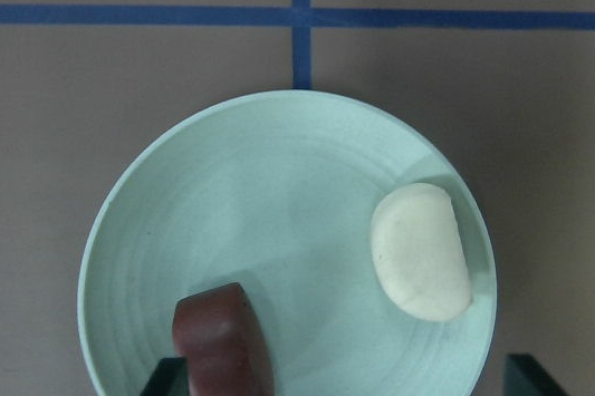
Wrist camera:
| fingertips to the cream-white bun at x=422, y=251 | 3.6 in |
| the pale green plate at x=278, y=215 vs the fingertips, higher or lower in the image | Higher |
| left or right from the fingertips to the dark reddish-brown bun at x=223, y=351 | Left |
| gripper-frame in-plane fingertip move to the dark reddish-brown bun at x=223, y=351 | Left by 1.9 in / down by 1.0 in |
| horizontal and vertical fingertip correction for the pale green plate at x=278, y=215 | Left by 1.0 in / up by 1.1 in |
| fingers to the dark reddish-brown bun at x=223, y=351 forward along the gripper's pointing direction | 2.7 in |
